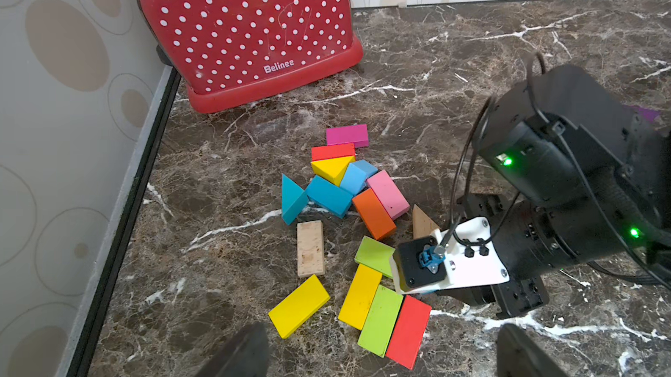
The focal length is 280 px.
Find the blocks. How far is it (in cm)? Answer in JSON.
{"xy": [329, 195], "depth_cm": 36.5}
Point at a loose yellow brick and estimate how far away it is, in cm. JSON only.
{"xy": [298, 311], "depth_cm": 30.4}
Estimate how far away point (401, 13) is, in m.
0.558
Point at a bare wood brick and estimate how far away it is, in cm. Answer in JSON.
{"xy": [310, 247], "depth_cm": 33.6}
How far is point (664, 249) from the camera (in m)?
0.146
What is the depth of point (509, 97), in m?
0.180
